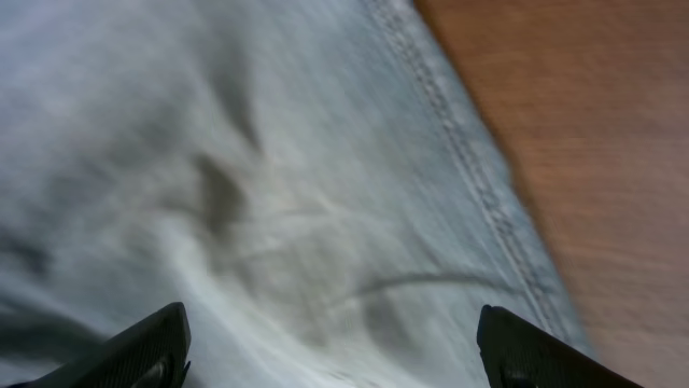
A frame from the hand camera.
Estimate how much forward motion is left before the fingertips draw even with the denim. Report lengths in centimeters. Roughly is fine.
About 8 cm.

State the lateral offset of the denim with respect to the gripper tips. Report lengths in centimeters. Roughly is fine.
4 cm left.

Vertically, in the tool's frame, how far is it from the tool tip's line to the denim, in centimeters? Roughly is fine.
1 cm up.

